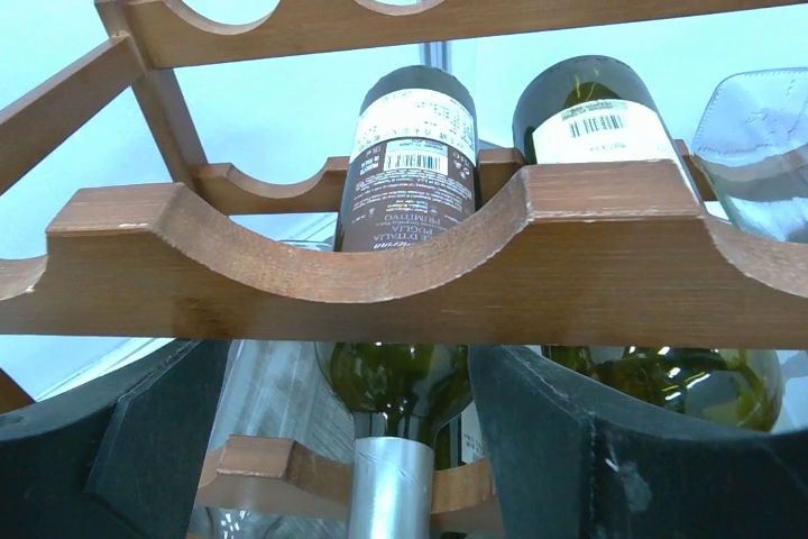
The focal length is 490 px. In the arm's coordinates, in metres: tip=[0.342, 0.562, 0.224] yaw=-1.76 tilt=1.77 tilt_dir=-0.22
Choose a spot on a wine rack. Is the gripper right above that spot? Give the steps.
Wine rack: pixel (588, 233)
Where the gripper would land: (359, 410)
Offset right in the picture: about 0.050 m
Offset up in the picture: about -0.038 m, ignoring height (the point only appears above the landing spot because of the viewpoint)
Picture right, in the arm's axes = (cos(yaw), sin(yaw)) = (cos(-1.76), sin(-1.76)) = (-0.188, -0.982)
Picture up, in the arm's axes = (-sin(yaw), cos(yaw)) = (0.982, -0.188)
Move = offset right * picture right + offset up * picture up = 0.050 * (-0.188, -0.982) + (-0.038) * (0.982, -0.188) = (-0.047, -0.042) m
Target = tip + move = (0.342, 0.562) + (-0.047, -0.042) = (0.295, 0.520) m
Length of the move = sqrt((-0.047)^2 + (-0.042)^2) = 0.063 m
Lined up (within 0.02 m)? 0.063 >= 0.02, so no
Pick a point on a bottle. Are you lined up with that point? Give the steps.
Bottle: pixel (400, 384)
Where the gripper would land: (359, 410)
Offset right in the picture: about 0.015 m
Offset up in the picture: about 0.005 m
Picture right, in the arm's axes = (cos(yaw), sin(yaw)) = (cos(-1.76), sin(-1.76)) = (-0.188, -0.982)
Picture up, in the arm's axes = (-sin(yaw), cos(yaw)) = (0.982, -0.188)
Move = offset right * picture right + offset up * picture up = 0.015 * (-0.188, -0.982) + 0.005 * (0.982, -0.188) = (0.002, -0.016) m
Target = tip + move = (0.342, 0.562) + (0.002, -0.016) = (0.344, 0.546) m
Length of the move = sqrt(0.002^2 + (-0.016)^2) = 0.016 m
Lined up (within 0.02 m)? 0.016 < 0.02, so yes
